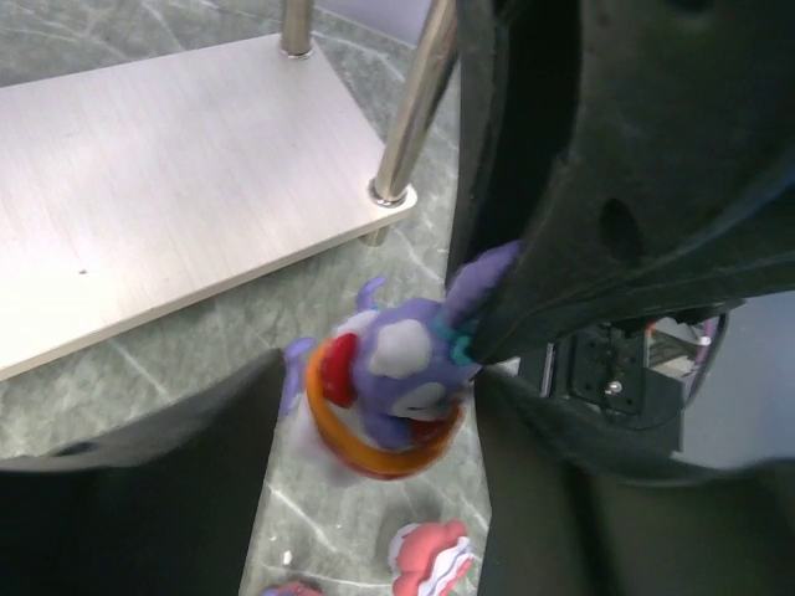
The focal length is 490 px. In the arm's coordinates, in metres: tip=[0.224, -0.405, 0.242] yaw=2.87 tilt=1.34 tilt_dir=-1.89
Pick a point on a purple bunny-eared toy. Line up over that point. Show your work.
Purple bunny-eared toy: pixel (406, 366)
Where the gripper would land: (376, 358)
Offset right in the picture: about 0.001 m
Offset up in the picture: about -0.013 m
Picture right, in the arm's axes = (cos(yaw), sin(yaw)) = (cos(2.87), sin(2.87)) = (-0.963, 0.268)
Picture up, in the arm's axes = (-sin(yaw), cos(yaw)) = (-0.268, -0.963)
Move = offset right * picture right + offset up * picture up = 0.001 * (-0.963, 0.268) + (-0.013) * (-0.268, -0.963) = (0.003, 0.013) m
Goal = tip + move = (0.224, -0.405) + (0.003, 0.013) = (0.227, -0.392) m
Length of the move = sqrt(0.003^2 + 0.013^2) = 0.013 m
Lined up already (within 0.02 m)? 0.013 < 0.02, so yes
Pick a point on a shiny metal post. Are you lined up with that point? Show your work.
Shiny metal post: pixel (291, 30)
Where the gripper would land: (376, 358)
Offset right in the picture: about -0.057 m
Offset up in the picture: about 0.317 m
Picture right, in the arm's axes = (cos(yaw), sin(yaw)) = (cos(2.87), sin(2.87)) = (-0.963, 0.268)
Picture up, in the arm's axes = (-sin(yaw), cos(yaw)) = (-0.268, -0.963)
Move = offset right * picture right + offset up * picture up = -0.057 * (-0.963, 0.268) + 0.317 * (-0.268, -0.963) = (-0.030, -0.321) m
Goal = tip + move = (0.224, -0.405) + (-0.030, -0.321) = (0.194, -0.726) m
Length of the move = sqrt((-0.030)^2 + (-0.321)^2) = 0.322 m
Lined up (within 0.02 m)? 0.322 >= 0.02, so no
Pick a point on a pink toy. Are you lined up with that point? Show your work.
Pink toy: pixel (429, 553)
Where the gripper would land: (376, 358)
Offset right in the picture: about 0.066 m
Offset up in the picture: about -0.058 m
Picture right, in the arm's axes = (cos(yaw), sin(yaw)) = (cos(2.87), sin(2.87)) = (-0.963, 0.268)
Picture up, in the arm's axes = (-sin(yaw), cos(yaw)) = (-0.268, -0.963)
Move = offset right * picture right + offset up * picture up = 0.066 * (-0.963, 0.268) + (-0.058) * (-0.268, -0.963) = (-0.048, 0.074) m
Goal = tip + move = (0.224, -0.405) + (-0.048, 0.074) = (0.176, -0.331) m
Length of the move = sqrt((-0.048)^2 + 0.074^2) = 0.088 m
Lined up (within 0.02 m)? 0.088 >= 0.02, so no
